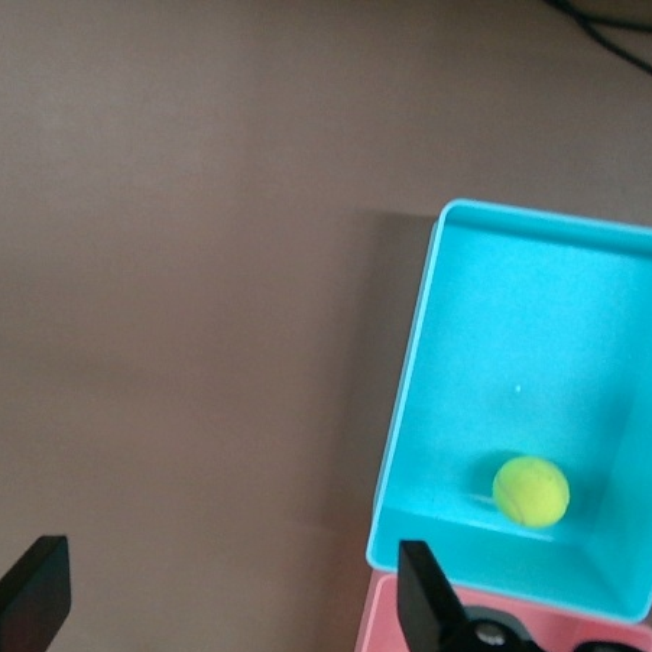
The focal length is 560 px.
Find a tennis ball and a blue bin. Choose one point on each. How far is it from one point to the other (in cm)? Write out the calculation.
Tennis ball: at (529, 489), depth ≈ 50.6 cm
Blue bin: at (427, 380), depth ≈ 55.1 cm
Gap in the image plane ≈ 12.7 cm
Depth gap = 55.1 - 50.6 = 4.5 cm
Total distance = √(gap in the image plane² + depth gap²) = √(12.7² + 4.5²) = 13.5 cm
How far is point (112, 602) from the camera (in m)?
0.649
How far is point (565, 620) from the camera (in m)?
0.579
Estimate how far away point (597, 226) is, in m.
0.408
